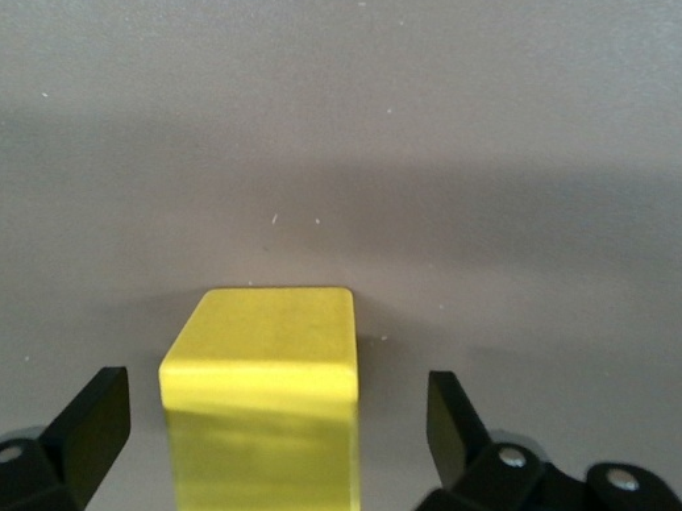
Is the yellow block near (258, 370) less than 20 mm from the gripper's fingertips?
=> no
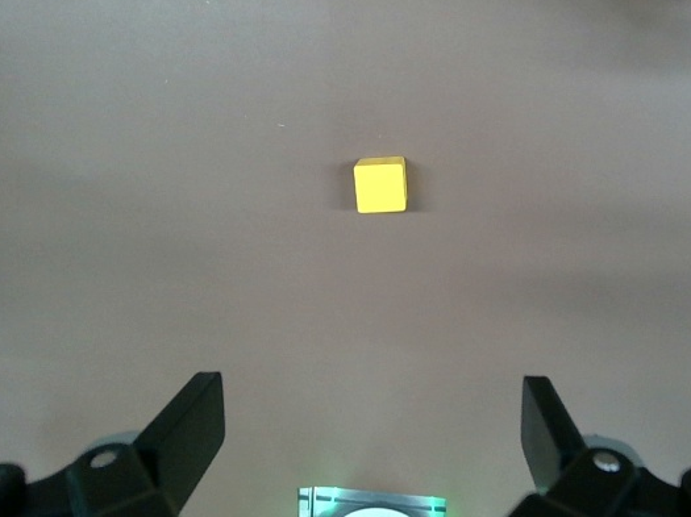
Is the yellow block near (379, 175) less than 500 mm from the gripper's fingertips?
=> yes
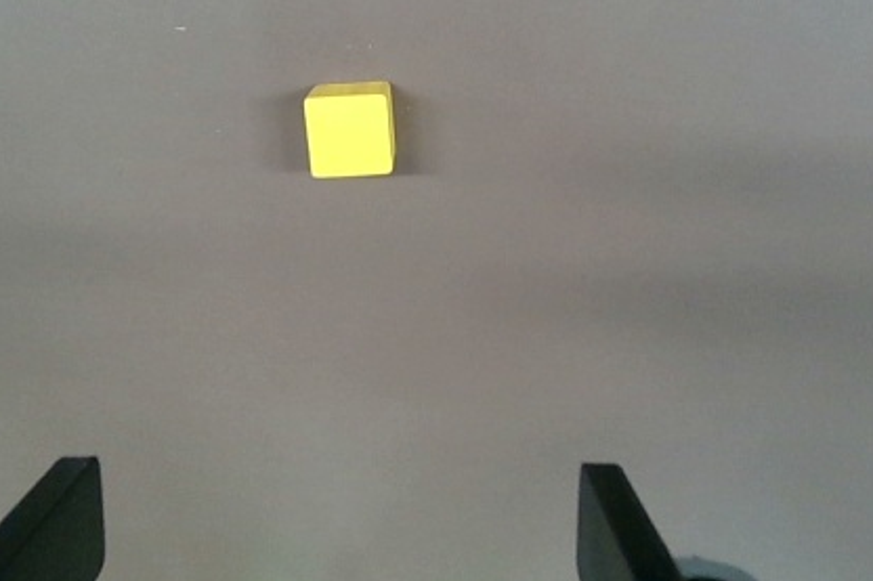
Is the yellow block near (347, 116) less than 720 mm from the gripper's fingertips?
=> yes
